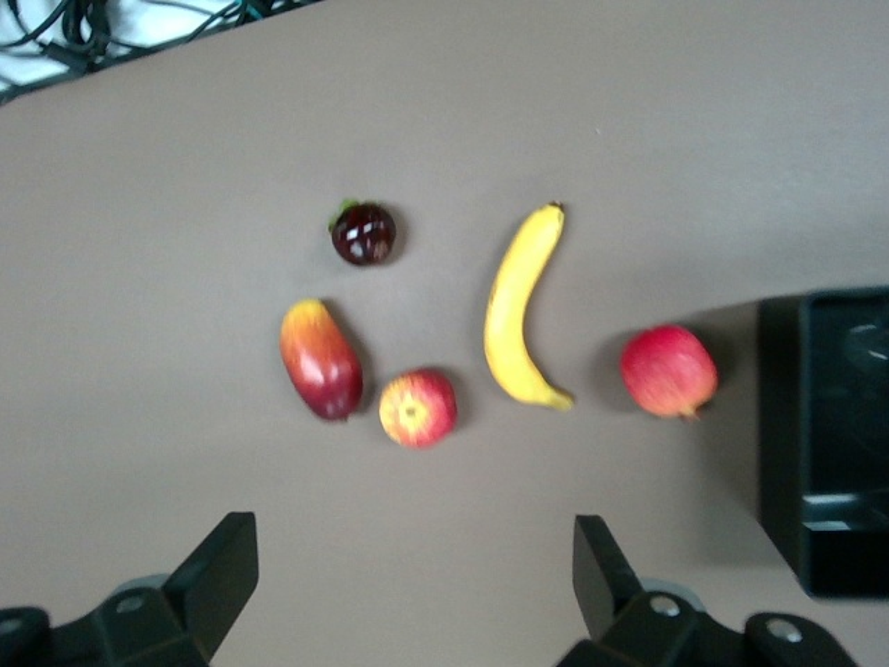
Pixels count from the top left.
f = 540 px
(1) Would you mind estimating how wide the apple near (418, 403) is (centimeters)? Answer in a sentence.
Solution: The width of the apple near (418, 403) is 7.0 centimeters.
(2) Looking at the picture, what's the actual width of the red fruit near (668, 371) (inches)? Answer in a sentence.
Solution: Measured across, the red fruit near (668, 371) comes to 2.7 inches.
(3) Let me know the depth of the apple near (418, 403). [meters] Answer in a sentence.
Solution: From the lens, the apple near (418, 403) is about 0.485 meters away.
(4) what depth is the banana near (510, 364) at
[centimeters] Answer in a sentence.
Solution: The banana near (510, 364) sits 49.1 centimeters from the camera.
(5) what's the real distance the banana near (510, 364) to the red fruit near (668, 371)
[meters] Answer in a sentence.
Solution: Going straight from the banana near (510, 364) to the red fruit near (668, 371) covers 0.134 meters.
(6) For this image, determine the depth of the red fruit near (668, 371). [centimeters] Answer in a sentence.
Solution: Seen from the camera, the red fruit near (668, 371) lies at a depth of 44.1 centimeters.
